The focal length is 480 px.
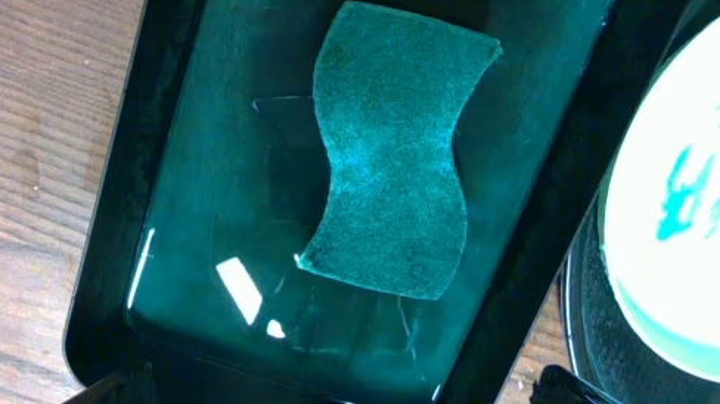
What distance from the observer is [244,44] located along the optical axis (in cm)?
21.3

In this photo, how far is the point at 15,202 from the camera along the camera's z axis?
22.3cm

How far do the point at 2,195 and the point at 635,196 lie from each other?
29.7cm

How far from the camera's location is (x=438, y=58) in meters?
0.190

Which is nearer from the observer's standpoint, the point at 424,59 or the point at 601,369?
the point at 424,59

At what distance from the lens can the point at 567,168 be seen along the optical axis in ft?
0.711

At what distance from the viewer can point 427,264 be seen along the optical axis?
0.678 feet

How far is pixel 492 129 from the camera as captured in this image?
0.225 meters

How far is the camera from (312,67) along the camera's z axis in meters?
0.217

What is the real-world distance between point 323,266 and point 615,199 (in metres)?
0.134

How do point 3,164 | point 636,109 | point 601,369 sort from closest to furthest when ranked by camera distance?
point 636,109
point 3,164
point 601,369

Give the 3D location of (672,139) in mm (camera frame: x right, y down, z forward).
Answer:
(140, -28, 219)

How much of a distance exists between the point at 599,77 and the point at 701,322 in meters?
0.135

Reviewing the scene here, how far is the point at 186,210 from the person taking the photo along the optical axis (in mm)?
226

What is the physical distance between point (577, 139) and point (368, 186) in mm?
97

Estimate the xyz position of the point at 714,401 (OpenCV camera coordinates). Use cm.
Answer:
(19.0, 10.7, 25.6)

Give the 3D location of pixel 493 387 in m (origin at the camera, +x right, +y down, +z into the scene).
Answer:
(0.061, 0.085, 0.217)

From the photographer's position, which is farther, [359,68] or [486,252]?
[486,252]

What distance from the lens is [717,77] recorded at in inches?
8.40

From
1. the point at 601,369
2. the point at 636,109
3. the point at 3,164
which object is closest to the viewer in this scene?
the point at 636,109

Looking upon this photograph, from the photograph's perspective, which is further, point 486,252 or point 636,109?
point 486,252

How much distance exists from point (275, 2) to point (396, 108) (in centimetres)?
7.3

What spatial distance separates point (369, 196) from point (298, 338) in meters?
0.090
